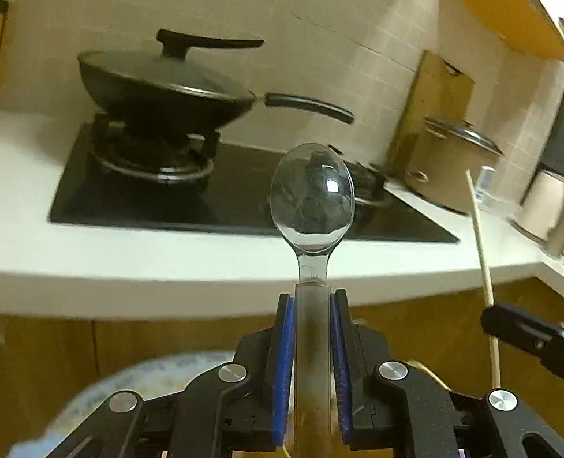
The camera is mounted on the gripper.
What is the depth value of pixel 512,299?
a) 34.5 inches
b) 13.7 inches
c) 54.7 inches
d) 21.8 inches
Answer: a
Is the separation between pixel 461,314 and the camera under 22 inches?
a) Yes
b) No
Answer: b
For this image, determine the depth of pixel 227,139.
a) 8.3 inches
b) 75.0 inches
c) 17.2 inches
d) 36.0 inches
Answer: d
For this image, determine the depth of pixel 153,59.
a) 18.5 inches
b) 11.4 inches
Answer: a
